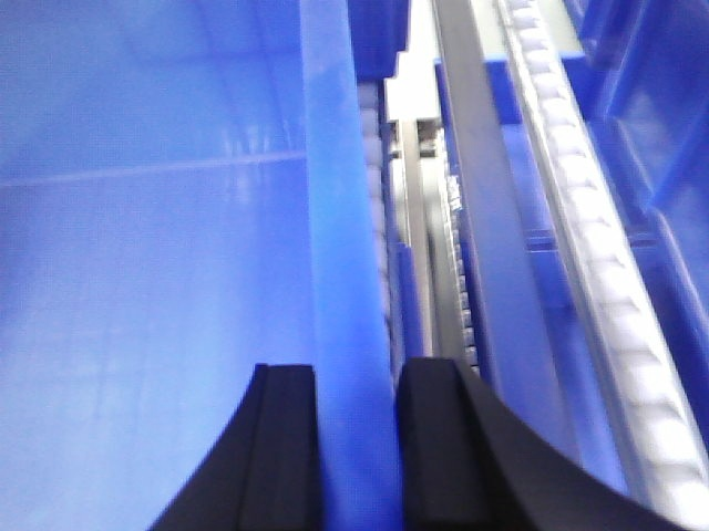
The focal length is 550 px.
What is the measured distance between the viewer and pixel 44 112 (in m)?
0.288

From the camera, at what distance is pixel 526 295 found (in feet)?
1.095

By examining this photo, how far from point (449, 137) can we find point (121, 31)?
25.5 cm

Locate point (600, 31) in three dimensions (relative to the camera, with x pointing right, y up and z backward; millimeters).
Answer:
(224, 197, -506)

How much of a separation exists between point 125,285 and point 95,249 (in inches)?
1.21

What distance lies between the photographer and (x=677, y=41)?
0.419 meters

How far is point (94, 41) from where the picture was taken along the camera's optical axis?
25.2cm

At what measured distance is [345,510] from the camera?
0.304 feet

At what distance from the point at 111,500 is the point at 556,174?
1.256 ft

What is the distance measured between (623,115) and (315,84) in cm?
40.8

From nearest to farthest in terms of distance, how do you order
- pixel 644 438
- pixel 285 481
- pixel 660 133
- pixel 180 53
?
pixel 285 481 → pixel 180 53 → pixel 644 438 → pixel 660 133

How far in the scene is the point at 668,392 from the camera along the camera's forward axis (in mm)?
338

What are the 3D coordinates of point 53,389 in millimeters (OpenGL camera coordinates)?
(-153, -73, -280)

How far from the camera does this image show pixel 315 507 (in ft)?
0.260

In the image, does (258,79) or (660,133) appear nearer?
(258,79)

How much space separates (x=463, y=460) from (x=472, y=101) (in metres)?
0.408

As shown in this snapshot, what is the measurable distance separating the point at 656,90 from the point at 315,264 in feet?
1.388

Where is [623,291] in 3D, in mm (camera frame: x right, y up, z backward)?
(185, -31, -384)

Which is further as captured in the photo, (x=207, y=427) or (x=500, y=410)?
(x=207, y=427)

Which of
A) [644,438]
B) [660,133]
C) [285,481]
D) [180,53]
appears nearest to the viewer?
[285,481]

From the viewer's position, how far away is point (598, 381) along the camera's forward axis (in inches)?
14.23

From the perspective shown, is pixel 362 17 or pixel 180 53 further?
pixel 362 17

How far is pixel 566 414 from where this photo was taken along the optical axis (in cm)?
28.5
